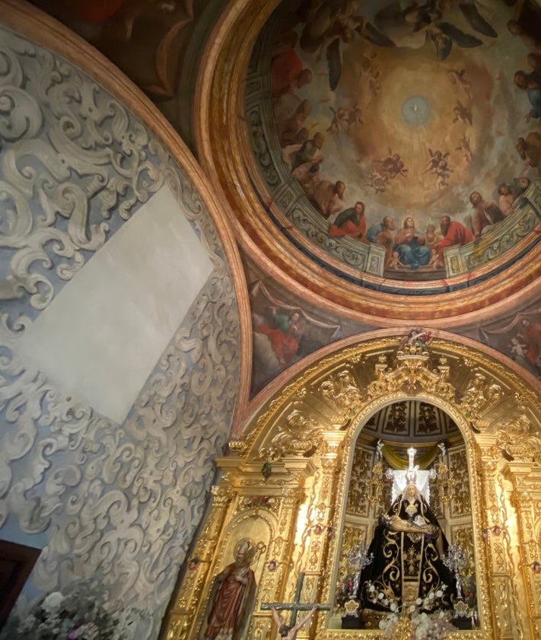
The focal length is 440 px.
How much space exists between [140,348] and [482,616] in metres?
6.45

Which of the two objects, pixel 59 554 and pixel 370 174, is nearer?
pixel 59 554

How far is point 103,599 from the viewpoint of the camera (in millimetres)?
6184

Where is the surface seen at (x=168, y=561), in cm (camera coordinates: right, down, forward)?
(-170, 403, 731)

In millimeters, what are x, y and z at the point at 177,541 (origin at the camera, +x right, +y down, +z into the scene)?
(-1606, 3831, 7574)

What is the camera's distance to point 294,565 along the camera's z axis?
7.19 meters

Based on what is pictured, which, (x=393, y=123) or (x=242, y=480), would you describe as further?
(x=393, y=123)

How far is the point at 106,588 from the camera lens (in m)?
6.30

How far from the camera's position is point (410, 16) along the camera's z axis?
30.7 feet

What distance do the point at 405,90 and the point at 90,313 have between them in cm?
877

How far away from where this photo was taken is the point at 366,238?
11133 mm

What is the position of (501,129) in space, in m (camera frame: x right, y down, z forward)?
(5.16, -4.25, 9.77)

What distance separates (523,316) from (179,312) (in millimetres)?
7154

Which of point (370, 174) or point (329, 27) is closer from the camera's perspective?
point (329, 27)

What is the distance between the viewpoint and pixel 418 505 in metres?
8.60

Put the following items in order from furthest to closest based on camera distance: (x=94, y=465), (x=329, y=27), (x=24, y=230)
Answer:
(x=329, y=27), (x=94, y=465), (x=24, y=230)

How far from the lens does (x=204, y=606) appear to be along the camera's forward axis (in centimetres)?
686

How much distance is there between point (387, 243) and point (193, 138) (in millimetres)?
5590

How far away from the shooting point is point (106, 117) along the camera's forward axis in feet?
20.7

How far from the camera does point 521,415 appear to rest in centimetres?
861

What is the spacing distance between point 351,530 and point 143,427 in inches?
186

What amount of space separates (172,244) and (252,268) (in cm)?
249

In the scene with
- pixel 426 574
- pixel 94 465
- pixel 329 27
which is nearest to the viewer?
pixel 94 465
